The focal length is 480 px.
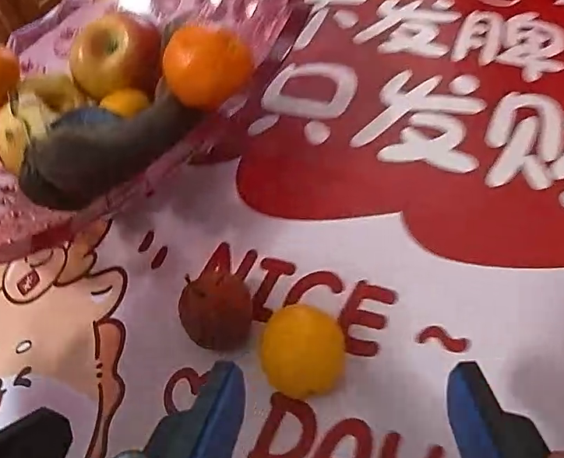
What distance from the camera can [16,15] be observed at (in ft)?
3.415

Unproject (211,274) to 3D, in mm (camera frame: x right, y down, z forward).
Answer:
(-29, 19, 194)

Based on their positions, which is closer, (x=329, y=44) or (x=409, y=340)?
(x=409, y=340)

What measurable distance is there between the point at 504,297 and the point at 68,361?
0.205 metres

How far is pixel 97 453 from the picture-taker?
0.604ft

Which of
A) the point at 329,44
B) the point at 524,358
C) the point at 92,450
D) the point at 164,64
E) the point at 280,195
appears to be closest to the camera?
the point at 524,358

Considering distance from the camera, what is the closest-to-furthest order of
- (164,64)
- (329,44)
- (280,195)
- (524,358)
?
1. (524,358)
2. (164,64)
3. (280,195)
4. (329,44)

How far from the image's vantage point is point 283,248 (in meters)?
0.220

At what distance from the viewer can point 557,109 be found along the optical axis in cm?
22.7

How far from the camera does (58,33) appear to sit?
1.089 ft

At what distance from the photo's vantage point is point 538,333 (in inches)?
6.48

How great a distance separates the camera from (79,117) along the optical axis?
22.4 centimetres

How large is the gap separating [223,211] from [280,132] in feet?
0.193

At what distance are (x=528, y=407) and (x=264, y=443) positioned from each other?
0.333 ft

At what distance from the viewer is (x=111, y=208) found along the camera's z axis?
0.545 ft

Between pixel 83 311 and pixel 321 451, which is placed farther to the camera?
pixel 83 311

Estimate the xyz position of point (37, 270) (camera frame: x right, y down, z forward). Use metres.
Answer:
(-0.147, 0.023, 0.258)

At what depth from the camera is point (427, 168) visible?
225 millimetres

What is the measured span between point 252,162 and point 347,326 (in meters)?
0.111

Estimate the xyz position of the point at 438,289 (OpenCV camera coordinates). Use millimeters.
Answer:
(64, 25, 188)

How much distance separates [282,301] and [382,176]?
79 millimetres

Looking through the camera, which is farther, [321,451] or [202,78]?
[202,78]

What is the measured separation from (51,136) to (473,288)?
189mm
